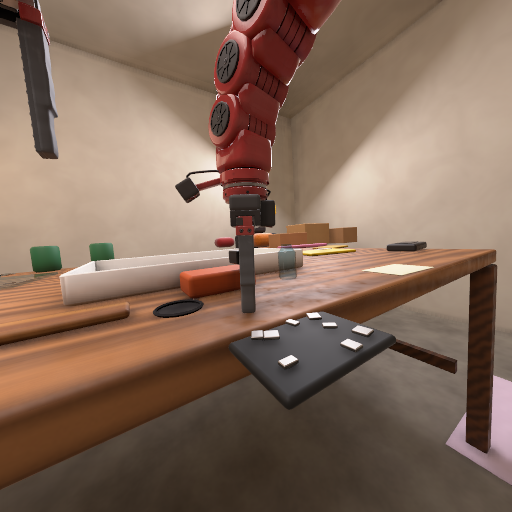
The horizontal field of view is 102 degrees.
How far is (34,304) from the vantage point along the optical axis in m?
0.38

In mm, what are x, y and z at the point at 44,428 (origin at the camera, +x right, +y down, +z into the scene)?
(-137, 112, 134)

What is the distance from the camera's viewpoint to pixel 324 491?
2.292 ft

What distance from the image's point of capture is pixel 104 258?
1.05 m

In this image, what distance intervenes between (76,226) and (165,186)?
3.174ft

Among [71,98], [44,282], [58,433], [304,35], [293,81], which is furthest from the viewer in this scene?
[293,81]

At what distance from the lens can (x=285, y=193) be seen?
3.40m

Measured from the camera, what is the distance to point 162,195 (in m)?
2.43

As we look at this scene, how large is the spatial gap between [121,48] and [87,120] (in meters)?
0.77

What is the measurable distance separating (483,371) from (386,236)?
1.80m

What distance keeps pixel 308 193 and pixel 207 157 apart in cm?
157.8

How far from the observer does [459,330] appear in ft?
5.63

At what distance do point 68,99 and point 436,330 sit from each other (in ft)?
12.90

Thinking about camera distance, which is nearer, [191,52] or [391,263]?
[391,263]

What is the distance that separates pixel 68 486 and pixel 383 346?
1260mm

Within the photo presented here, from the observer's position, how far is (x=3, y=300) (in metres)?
0.43

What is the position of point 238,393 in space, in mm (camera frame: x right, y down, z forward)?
(-99, 776, 1167)

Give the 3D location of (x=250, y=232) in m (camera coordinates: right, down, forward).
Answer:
(-0.007, -0.028, 0.247)

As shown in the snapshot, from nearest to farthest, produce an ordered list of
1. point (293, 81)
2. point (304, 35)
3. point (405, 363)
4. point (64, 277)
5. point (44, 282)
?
point (304, 35)
point (64, 277)
point (44, 282)
point (405, 363)
point (293, 81)

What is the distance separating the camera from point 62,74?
1939 mm

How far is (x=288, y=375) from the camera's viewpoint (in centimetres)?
13.1

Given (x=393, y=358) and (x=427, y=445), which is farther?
(x=393, y=358)

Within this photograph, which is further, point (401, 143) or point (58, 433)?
point (401, 143)
